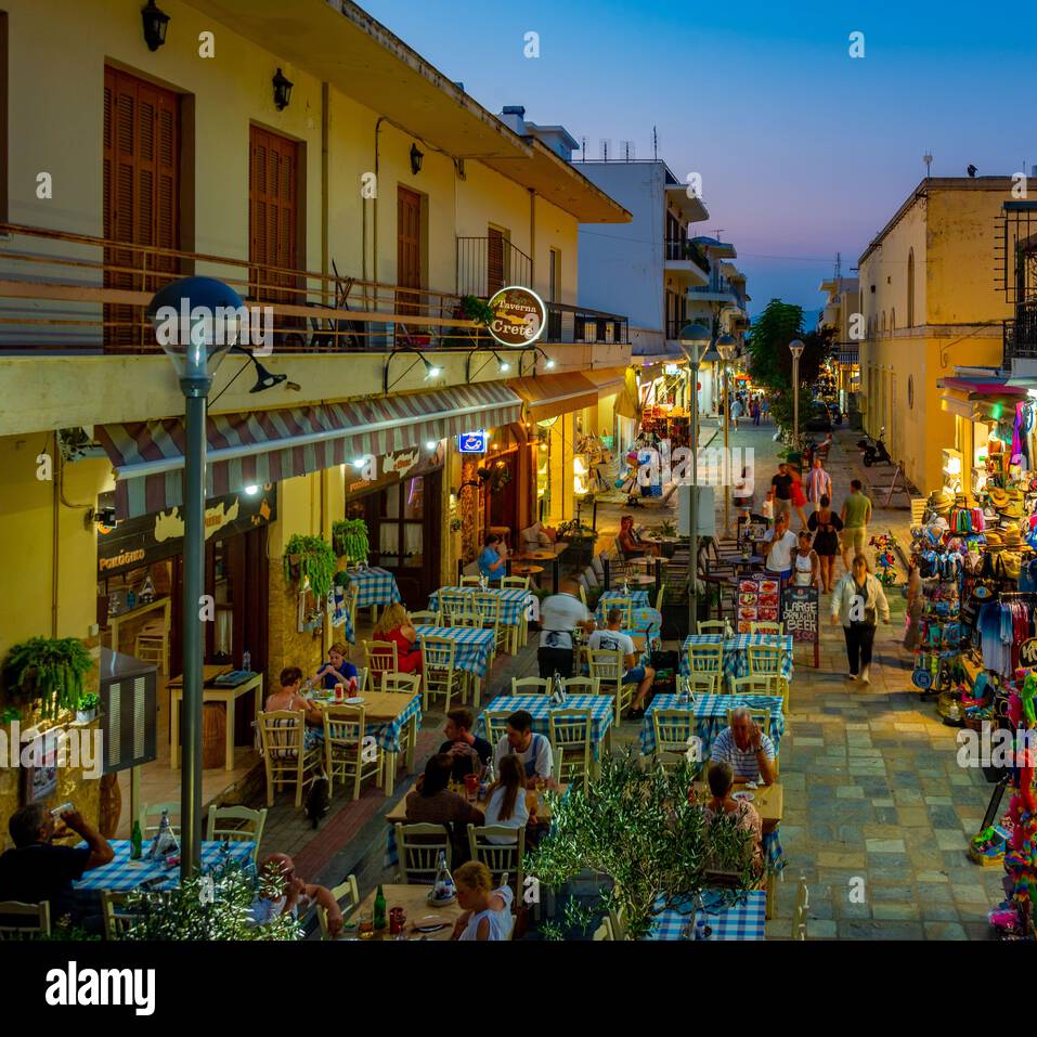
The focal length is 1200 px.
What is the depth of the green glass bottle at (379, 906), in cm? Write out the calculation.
Edges: (379, 884), (379, 934)
Actual size ~ 29.9 cm
Size in the image = 934 - 884 = 50 px
Depth = focal length * actual size / size in the image = 1200 * 29.9 / 50 = 717.6 cm
